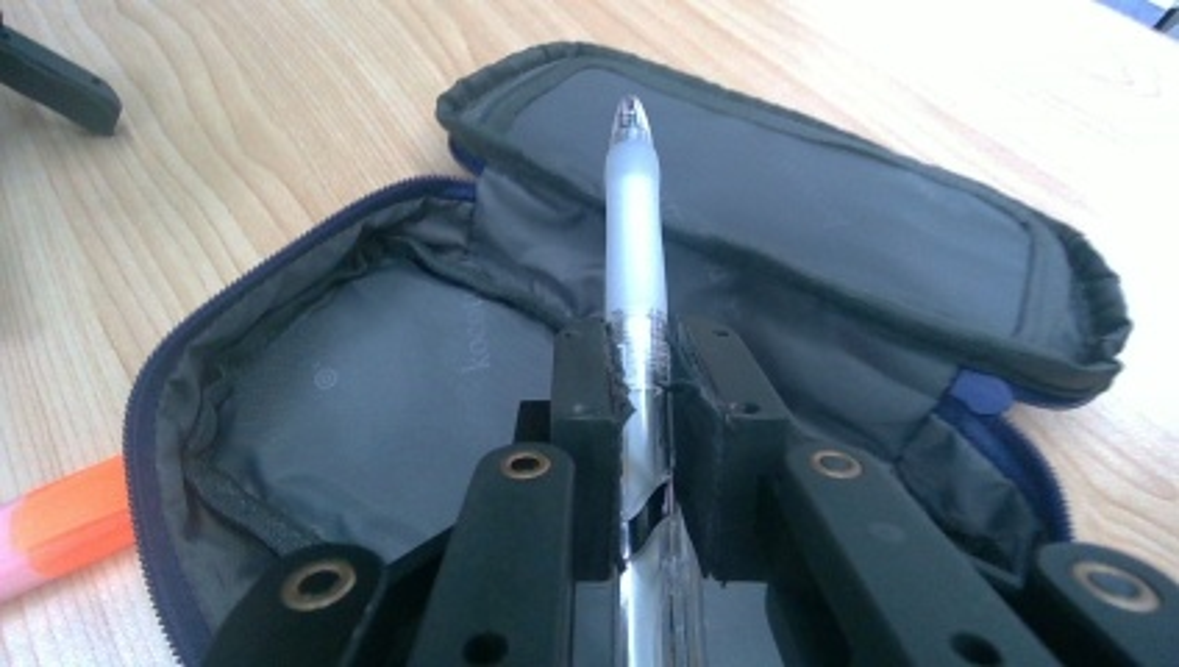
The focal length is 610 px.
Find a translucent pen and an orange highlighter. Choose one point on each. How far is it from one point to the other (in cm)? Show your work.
Translucent pen: pixel (635, 209), depth ≈ 11.7 cm
Orange highlighter: pixel (62, 532), depth ≈ 15.3 cm
Difference across the image ≈ 16.2 cm
Depth difference = 15.3 − 11.7 = 3.6 cm
Straight-line distance = √(difference across the image² + depth difference²) = √(16.2² + 3.6²) = 16.6 cm
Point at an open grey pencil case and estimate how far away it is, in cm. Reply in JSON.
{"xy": [421, 404], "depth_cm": 17.5}
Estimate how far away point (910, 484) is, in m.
0.164
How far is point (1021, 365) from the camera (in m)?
0.146
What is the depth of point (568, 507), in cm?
6.4
